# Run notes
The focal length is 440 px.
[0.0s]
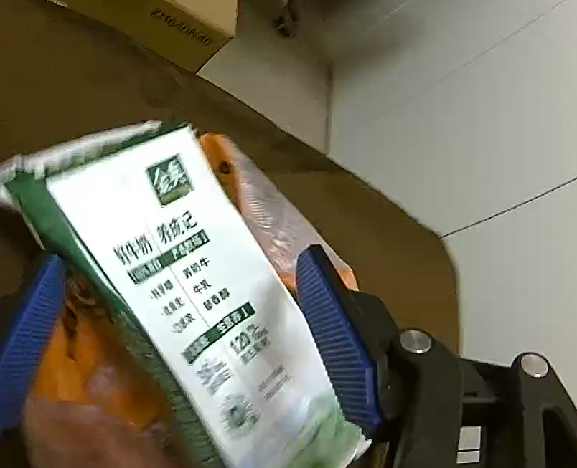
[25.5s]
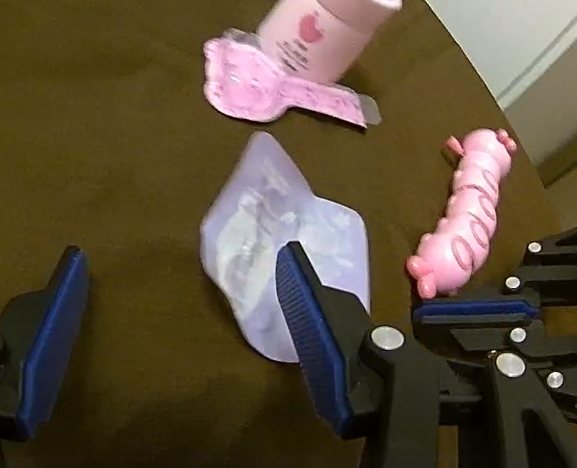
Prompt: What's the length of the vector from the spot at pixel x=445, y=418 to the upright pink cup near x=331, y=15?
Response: Approx. 7in

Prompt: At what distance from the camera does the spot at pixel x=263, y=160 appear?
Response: Approx. 7in

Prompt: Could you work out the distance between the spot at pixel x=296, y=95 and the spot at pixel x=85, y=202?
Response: Approx. 5in

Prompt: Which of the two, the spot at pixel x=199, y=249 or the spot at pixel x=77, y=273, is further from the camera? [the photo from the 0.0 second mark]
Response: The spot at pixel x=199, y=249

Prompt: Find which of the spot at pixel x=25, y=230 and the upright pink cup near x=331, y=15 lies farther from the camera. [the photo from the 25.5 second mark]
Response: The upright pink cup near x=331, y=15

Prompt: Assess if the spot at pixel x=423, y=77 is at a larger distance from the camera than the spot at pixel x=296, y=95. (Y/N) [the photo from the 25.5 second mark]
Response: Y

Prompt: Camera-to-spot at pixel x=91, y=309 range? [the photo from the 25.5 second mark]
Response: Approx. 5in

